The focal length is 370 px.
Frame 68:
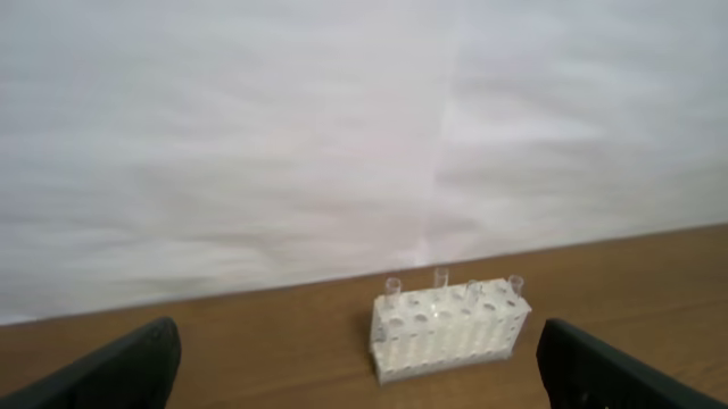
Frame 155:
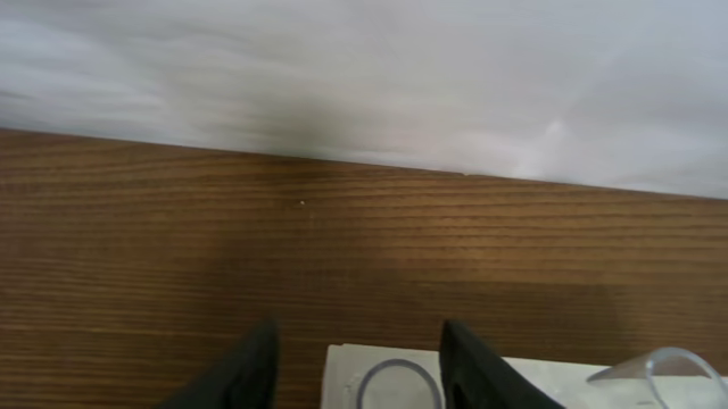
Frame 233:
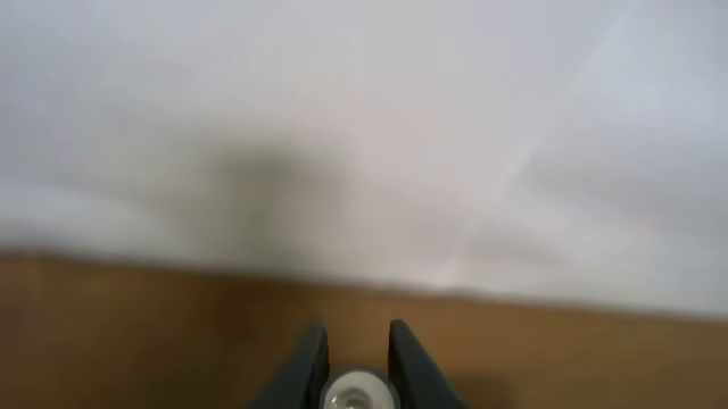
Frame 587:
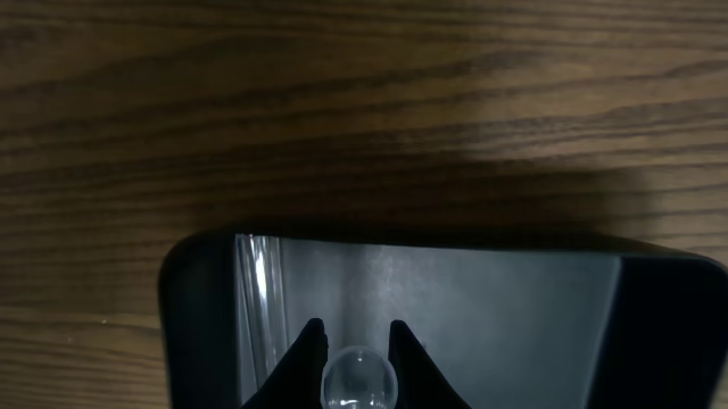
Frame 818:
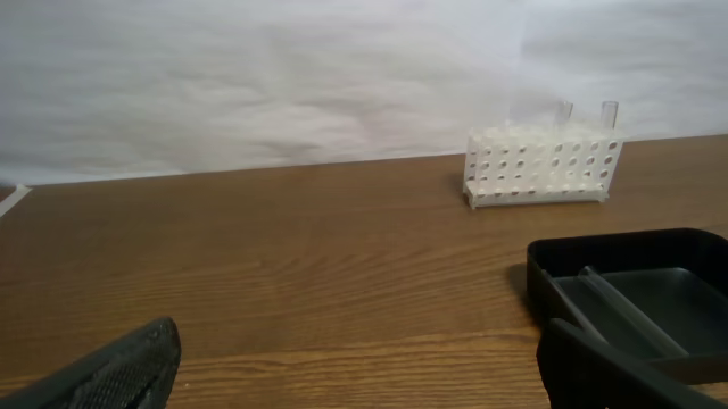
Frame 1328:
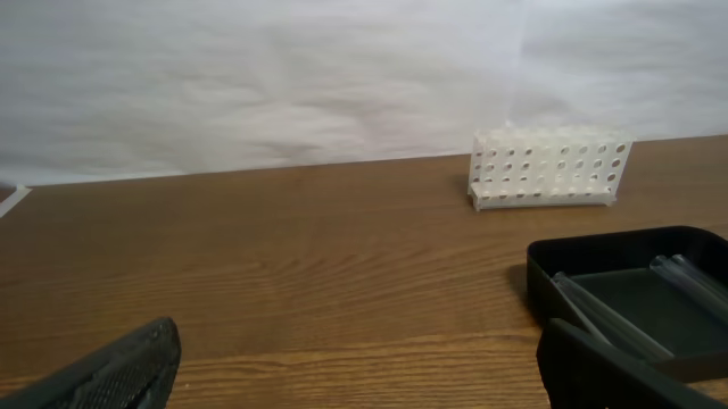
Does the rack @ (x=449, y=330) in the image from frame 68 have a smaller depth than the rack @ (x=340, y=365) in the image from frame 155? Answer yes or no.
no
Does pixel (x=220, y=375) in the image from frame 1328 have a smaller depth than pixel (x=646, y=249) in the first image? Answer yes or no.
yes
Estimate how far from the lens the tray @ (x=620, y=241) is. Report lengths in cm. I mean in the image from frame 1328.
34.8 centimetres
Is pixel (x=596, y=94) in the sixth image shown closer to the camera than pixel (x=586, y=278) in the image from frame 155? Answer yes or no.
no
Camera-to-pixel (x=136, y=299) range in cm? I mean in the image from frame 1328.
37.2 centimetres
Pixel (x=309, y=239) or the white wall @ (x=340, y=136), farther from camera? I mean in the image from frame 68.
pixel (x=309, y=239)
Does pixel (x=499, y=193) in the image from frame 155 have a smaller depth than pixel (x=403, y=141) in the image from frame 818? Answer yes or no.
yes
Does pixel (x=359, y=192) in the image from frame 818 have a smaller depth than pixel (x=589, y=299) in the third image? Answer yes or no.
no
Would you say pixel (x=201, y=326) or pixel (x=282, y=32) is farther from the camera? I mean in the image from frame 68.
pixel (x=201, y=326)
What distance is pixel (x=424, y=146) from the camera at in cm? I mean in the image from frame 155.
24.7 centimetres
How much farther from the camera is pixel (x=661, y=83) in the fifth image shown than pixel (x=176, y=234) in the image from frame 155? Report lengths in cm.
37.8 centimetres
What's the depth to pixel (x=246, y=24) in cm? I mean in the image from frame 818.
51.8 centimetres
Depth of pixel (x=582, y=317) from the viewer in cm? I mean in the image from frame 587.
15.8 centimetres
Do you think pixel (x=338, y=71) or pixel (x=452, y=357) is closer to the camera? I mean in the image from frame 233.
pixel (x=338, y=71)
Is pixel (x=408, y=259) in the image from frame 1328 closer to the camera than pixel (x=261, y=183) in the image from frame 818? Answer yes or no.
yes
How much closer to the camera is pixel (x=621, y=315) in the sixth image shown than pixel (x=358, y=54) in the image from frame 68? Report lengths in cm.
9.5 centimetres
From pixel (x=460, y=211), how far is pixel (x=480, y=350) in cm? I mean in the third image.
15.6 centimetres
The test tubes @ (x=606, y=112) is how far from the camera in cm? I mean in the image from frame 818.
61.7 centimetres
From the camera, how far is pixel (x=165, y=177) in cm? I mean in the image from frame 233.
26.2 centimetres
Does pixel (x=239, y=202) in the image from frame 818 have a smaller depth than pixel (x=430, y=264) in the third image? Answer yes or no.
no
